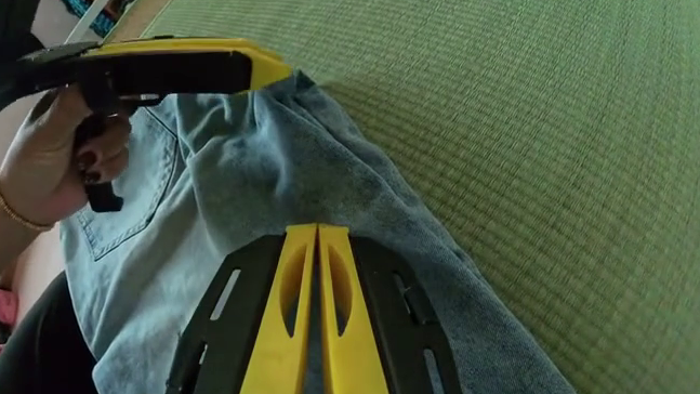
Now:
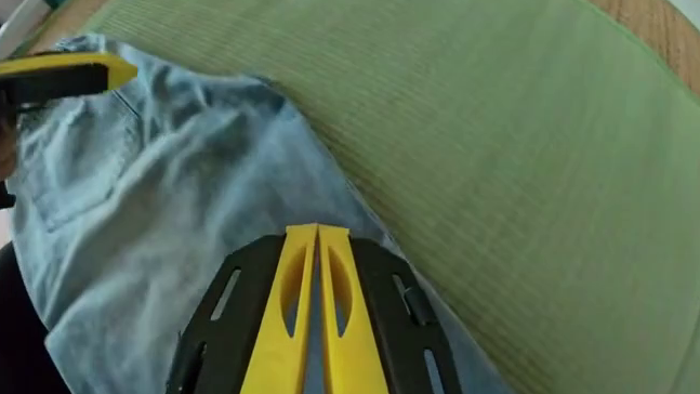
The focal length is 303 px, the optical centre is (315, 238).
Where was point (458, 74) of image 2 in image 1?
[531, 40]
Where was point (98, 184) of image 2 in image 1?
[140, 209]
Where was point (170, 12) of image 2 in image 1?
[205, 25]
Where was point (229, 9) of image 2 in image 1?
[263, 11]
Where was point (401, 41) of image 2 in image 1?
[457, 12]
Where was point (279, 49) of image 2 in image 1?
[319, 41]
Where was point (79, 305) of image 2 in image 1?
[122, 337]
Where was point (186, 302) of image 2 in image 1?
hidden
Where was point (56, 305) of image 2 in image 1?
[102, 336]
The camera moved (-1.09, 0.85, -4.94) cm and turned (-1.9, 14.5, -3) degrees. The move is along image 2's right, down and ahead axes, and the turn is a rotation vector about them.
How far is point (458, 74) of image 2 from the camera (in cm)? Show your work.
Same point in image 1: (531, 40)
Lens distortion: too large to triangulate
Estimated depth ≈ 24.9 cm
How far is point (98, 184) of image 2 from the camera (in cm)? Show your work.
Same point in image 1: (140, 209)
Lens distortion: too large to triangulate
Estimated depth ≈ 28.2 cm
